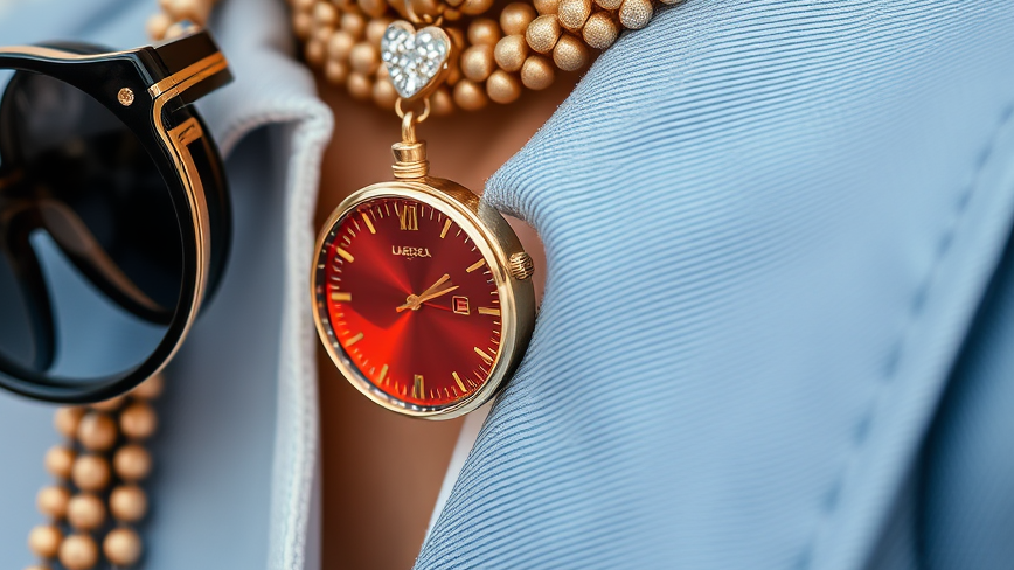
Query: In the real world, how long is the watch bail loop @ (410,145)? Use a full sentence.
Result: Based on the photo, the length of the watch bail loop @ (410,145) is estimated at 0.012 m.
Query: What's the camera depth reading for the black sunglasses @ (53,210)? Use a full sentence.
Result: From the viewpoint of this photo, the black sunglasses @ (53,210) are 0.297 m away.
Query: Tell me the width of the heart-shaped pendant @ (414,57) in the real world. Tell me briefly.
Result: The heart-shaped pendant @ (414,57) is roughly 0.013 m across.
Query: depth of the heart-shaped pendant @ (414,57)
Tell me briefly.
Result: The depth at the heart-shaped pendant @ (414,57) is 0.247 m.
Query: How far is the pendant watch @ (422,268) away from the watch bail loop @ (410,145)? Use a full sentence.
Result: The segment joining the pendant watch @ (422,268) and the watch bail loop @ (410,145) has a length of 0.023 m.
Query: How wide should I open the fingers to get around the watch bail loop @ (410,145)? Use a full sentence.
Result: The span of the watch bail loop @ (410,145) from edge to edge is 0.006 m.
